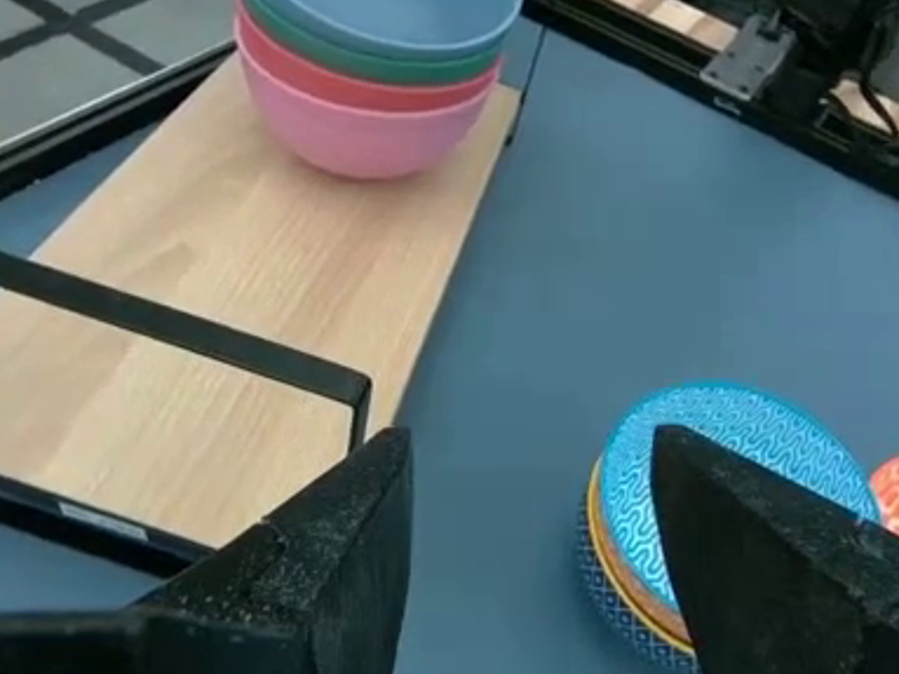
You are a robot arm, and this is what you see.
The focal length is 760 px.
How far forward must the end effector still travel before its fingertips come level with the board seen at (177,275)? Answer: 27.5 cm
I need to line up with the board seen at (177,275). How far sideways? Answer: 15.7 cm to the left
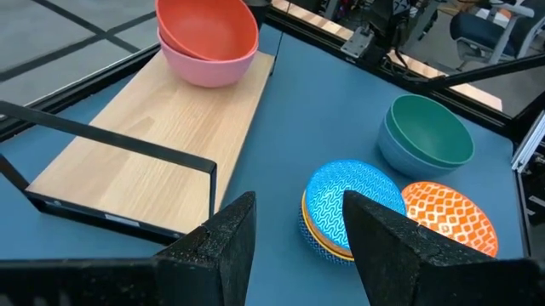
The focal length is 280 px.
How far forward must the end effector still travel before its fingertips come level with the pink bowl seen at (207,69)? Answer: 30.1 cm
I need to line up with the pink bowl. How far sideways? Answer: 10.5 cm to the left
